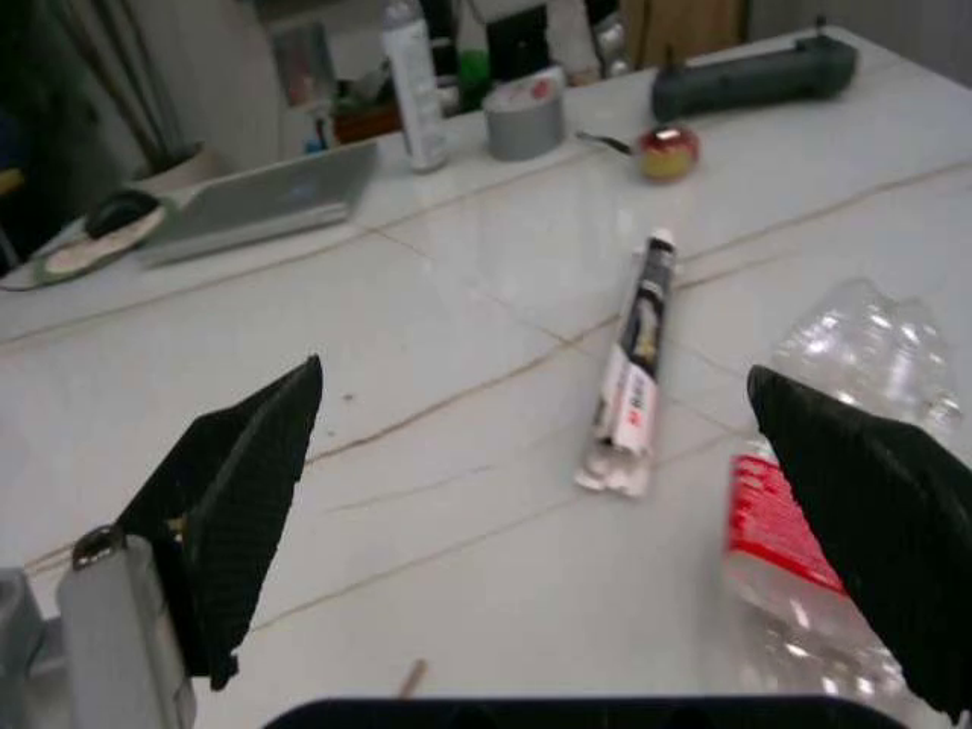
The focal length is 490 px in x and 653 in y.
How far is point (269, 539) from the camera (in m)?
0.091
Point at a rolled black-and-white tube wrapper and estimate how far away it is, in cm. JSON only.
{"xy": [637, 356], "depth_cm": 31.1}
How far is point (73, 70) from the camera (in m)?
2.415
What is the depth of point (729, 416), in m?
0.296
